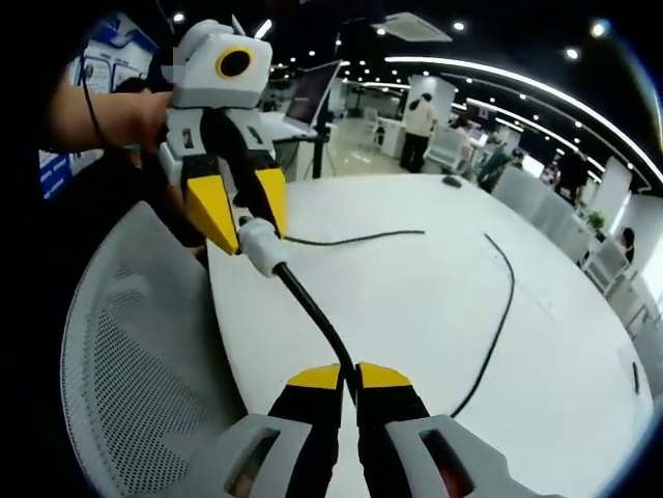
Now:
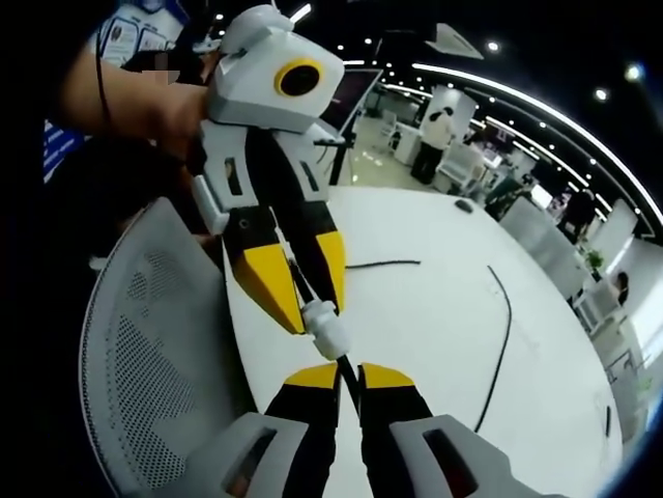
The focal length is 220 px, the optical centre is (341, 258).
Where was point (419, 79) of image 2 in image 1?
[394, 72]
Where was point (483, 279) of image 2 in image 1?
[479, 246]
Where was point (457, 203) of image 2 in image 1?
[444, 180]
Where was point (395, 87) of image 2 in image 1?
[372, 84]
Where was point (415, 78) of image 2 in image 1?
[391, 72]
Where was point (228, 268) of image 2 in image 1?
[213, 264]
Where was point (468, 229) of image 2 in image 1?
[459, 202]
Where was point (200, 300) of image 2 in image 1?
[184, 293]
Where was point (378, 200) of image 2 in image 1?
[361, 186]
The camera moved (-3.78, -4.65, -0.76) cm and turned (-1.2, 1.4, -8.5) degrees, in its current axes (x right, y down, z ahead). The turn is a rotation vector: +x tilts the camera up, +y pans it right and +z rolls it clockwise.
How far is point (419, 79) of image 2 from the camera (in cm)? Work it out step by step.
Match in image 1: (394, 72)
Lens distortion: too large to triangulate
Depth ≈ 435.8 cm
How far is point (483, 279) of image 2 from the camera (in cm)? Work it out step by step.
Match in image 1: (479, 246)
Lens distortion: too large to triangulate
Depth ≈ 51.6 cm
